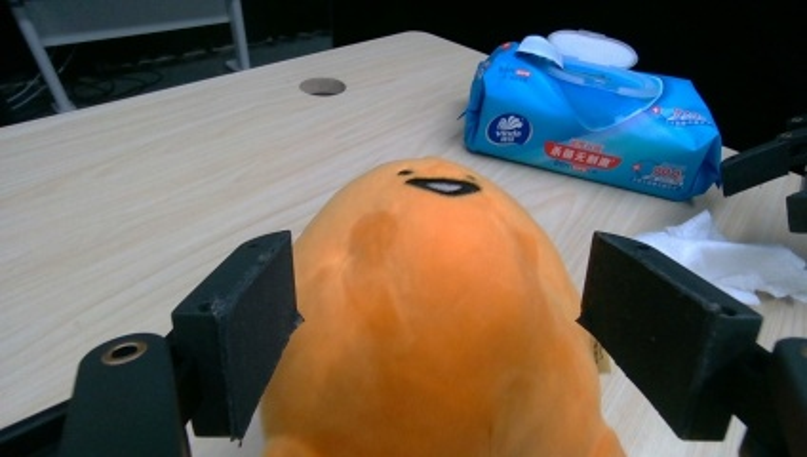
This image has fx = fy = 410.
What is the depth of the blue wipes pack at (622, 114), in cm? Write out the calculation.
Real span ≈ 19.4 cm
Edges: (474, 78), (720, 138)
Apparent span = √((720 - 474)² + (138 - 78)²) = 253 px
Distance from the camera = focal length · real span / apparent span = 410 · 19.4 / 253 = 31.4 cm
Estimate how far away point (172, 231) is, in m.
0.268
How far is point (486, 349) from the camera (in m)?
0.097
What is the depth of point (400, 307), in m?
0.098
